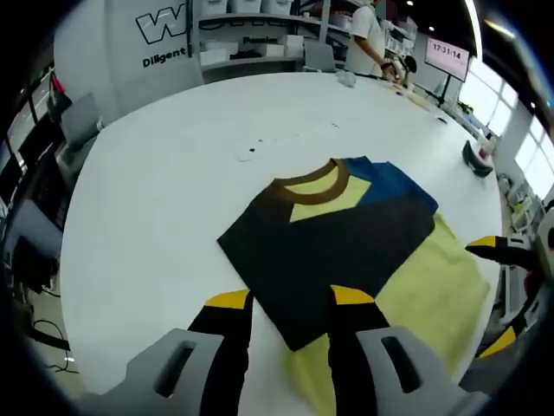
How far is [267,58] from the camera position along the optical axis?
4.967ft

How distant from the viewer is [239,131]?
1.202ft

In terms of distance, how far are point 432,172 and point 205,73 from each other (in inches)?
89.35

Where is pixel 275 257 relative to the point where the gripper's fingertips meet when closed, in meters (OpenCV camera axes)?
(-0.004, 0.006, 0.078)

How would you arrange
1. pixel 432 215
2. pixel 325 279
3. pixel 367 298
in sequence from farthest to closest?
1. pixel 432 215
2. pixel 325 279
3. pixel 367 298

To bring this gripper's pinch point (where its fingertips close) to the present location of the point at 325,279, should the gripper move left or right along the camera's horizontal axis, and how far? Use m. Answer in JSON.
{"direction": "right", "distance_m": 0.051}

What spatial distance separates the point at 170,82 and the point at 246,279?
0.90 m

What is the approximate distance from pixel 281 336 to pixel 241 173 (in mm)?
237

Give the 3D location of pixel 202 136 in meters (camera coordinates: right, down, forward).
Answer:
(-0.173, -0.155, 0.354)

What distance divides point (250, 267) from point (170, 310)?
4.36 inches

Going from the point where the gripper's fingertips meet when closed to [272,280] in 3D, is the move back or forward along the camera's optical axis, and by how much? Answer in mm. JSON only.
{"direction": "forward", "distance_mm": 62}

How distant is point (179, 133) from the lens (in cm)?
36.5

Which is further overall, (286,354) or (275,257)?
(275,257)

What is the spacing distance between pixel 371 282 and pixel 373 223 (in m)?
0.09

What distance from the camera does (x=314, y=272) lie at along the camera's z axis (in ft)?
0.63

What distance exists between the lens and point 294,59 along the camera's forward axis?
5.460ft

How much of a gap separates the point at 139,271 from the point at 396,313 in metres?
0.33

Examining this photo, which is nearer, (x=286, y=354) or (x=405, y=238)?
(x=286, y=354)

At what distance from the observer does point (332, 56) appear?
1.67 meters

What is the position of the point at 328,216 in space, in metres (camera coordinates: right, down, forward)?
(0.063, 0.011, 0.241)

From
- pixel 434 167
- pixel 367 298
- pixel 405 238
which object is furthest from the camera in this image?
pixel 434 167

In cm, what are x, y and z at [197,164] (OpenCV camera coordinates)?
(-14.9, -7.8, 29.8)

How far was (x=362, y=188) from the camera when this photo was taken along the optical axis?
0.28 metres

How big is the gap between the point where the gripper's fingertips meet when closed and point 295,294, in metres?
0.07

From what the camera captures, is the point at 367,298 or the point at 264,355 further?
the point at 264,355

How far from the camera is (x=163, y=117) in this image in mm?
429

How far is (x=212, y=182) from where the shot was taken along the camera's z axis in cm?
27.3
